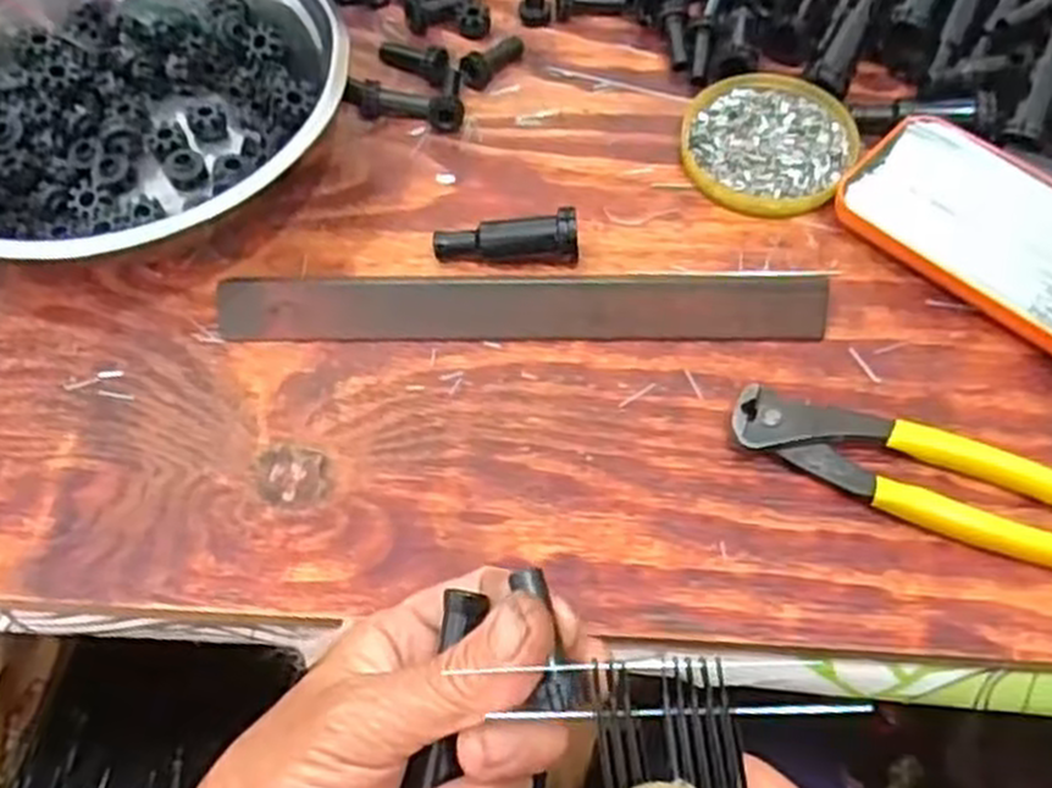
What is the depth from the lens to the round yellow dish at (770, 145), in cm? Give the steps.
Edge pixels: (679, 147), (861, 147)
Real size parallel to the image plane ≈ 9.1 cm
Apparent size = 861 − 679 = 182 px
Focal length ≈ 950 px
Distance from the camera = focal length × real size ÷ apparent size = 950 × 9.1 ÷ 182 = 47.5 cm
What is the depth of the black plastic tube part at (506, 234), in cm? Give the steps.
Edge pixels: (432, 236), (578, 236)
Real size parallel to the image plane ≈ 6.7 cm
Apparent size = 578 − 432 = 146 px
Distance from the camera = focal length × real size ÷ apparent size = 950 × 6.7 ÷ 146 = 43.6 cm
